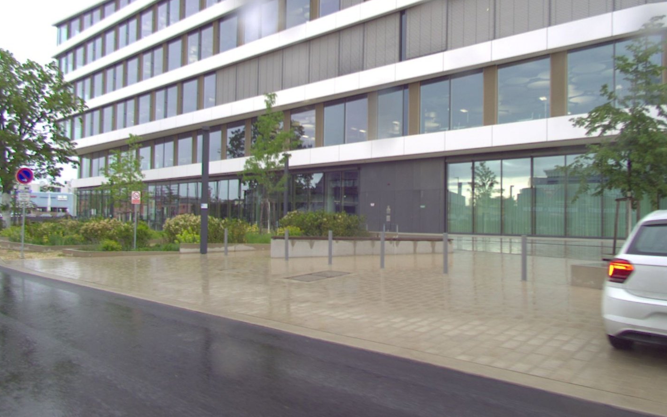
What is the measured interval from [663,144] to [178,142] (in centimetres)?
4127

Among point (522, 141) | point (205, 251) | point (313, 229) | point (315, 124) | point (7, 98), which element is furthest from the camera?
point (7, 98)

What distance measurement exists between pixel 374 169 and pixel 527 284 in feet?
72.1

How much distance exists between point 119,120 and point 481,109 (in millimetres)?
42138

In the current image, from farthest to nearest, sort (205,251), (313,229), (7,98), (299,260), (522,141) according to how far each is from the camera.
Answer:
(7,98) > (522,141) > (313,229) > (205,251) > (299,260)

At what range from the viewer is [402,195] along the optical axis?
96.0 feet

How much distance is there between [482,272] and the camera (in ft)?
35.7

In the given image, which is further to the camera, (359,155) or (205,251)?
(359,155)

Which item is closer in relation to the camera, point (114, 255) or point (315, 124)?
point (114, 255)

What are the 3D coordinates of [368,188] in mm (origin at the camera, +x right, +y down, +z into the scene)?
(2338, -1267, 30889)

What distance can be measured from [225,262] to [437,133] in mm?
14791

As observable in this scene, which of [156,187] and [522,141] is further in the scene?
[156,187]

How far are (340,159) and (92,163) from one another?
4261cm

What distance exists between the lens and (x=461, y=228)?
136ft

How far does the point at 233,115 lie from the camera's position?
37332mm

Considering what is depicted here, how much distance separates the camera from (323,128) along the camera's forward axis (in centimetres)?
3256

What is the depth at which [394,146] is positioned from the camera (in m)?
27.7

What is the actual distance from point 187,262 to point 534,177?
17.5 meters

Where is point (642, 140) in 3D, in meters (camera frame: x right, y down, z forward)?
(9.02, -1.92, 13.52)

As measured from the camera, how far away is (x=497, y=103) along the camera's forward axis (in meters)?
24.2

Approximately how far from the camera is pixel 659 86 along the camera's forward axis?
526 inches

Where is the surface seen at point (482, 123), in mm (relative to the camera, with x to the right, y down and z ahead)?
(7823, -4306, 24477)

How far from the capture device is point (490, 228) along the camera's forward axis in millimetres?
35458
